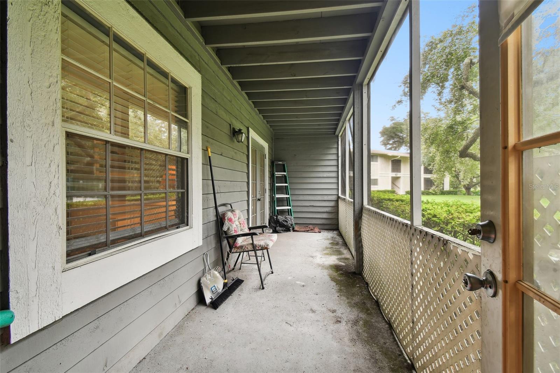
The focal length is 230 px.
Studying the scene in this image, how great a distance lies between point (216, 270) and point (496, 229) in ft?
8.69

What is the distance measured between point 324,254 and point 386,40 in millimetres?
3185

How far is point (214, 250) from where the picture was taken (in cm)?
272

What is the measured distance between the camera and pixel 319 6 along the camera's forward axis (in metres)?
1.94

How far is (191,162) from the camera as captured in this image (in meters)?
2.15

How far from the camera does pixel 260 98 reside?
4.04 m

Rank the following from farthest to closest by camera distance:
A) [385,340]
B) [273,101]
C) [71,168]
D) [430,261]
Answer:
[273,101] > [385,340] > [430,261] > [71,168]

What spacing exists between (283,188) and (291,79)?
3.63 m

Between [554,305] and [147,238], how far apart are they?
194 cm

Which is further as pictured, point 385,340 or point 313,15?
point 313,15

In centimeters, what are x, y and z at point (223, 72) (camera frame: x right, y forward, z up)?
(-74, 300, 148)

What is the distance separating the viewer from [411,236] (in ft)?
5.36

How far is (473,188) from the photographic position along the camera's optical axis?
1.19m

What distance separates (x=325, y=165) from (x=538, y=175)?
5876 mm

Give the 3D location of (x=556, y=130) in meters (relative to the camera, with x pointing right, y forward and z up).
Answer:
(0.72, 0.60, 0.15)

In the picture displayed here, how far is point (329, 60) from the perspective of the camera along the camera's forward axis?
2.76 metres

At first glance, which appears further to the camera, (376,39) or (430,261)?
(376,39)

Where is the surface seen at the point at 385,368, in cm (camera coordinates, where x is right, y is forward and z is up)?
(70, 151, -120)

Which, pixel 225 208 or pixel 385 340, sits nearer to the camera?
pixel 385 340

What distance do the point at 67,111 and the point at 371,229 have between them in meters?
2.77

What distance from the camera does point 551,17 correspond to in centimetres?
61

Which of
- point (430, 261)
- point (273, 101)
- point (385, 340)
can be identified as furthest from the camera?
point (273, 101)

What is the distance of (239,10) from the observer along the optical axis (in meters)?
2.01
